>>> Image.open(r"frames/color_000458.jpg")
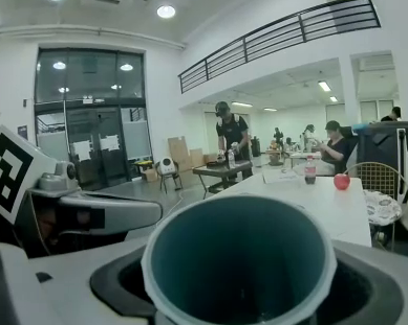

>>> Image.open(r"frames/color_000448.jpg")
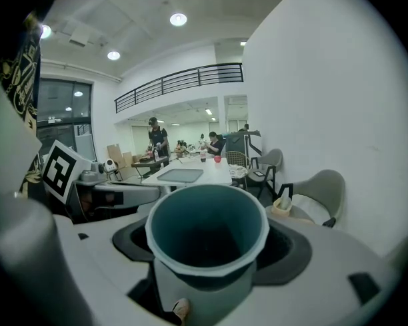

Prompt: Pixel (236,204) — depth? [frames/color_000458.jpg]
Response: It's roughly 0.09 m from the lens.

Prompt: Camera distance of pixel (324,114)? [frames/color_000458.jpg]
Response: Somewhere near 4.57 m.

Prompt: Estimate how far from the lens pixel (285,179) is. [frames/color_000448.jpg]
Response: About 1.13 m from the camera.

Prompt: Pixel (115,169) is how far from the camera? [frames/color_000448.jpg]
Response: Roughly 2.65 m.

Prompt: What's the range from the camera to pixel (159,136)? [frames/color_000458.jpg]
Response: Approximately 5.71 m.

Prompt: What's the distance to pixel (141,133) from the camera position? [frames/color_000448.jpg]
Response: I'd estimate 6.15 m.

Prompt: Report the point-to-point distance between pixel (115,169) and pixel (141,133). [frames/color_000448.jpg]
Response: Straight line: 4.35 m.

